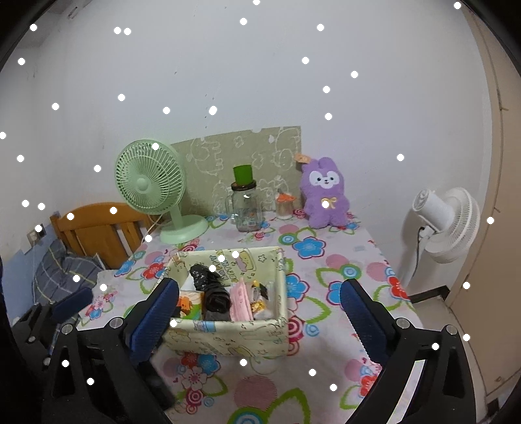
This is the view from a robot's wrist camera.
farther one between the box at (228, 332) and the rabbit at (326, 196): The rabbit
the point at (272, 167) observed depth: 65 cm
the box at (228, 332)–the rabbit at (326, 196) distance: 45 cm
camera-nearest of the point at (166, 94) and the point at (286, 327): The point at (286, 327)
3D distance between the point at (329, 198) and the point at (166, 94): 64 cm
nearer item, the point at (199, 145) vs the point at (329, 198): The point at (329, 198)
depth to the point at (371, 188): 64 cm
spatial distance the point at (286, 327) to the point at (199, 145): 61 cm
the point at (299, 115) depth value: 56 cm
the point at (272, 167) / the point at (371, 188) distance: 37 cm
